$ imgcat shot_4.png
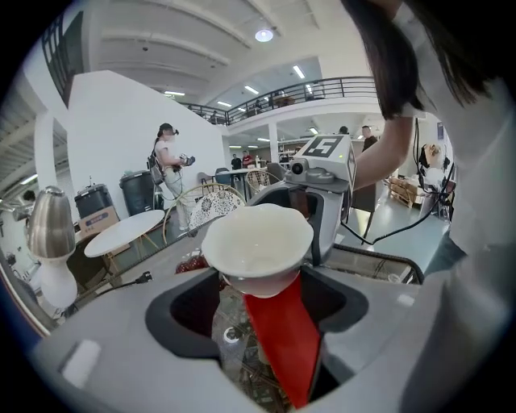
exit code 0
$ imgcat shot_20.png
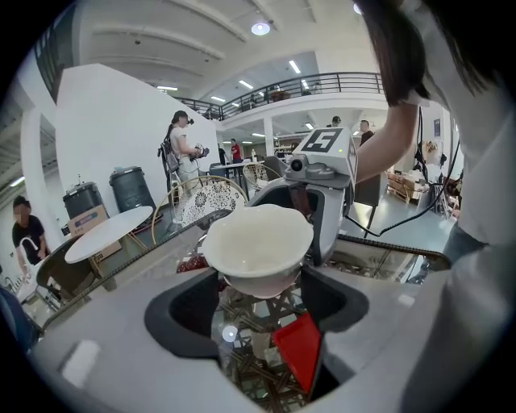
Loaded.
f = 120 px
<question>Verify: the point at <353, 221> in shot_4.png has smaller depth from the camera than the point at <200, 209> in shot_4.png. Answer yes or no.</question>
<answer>no</answer>
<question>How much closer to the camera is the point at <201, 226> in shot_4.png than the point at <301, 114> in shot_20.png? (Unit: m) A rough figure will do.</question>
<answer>3.21 m</answer>
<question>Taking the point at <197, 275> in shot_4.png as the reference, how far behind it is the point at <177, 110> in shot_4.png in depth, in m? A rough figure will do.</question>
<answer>roughly 2.12 m</answer>
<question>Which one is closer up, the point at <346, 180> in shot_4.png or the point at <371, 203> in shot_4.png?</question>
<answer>the point at <346, 180> in shot_4.png</answer>
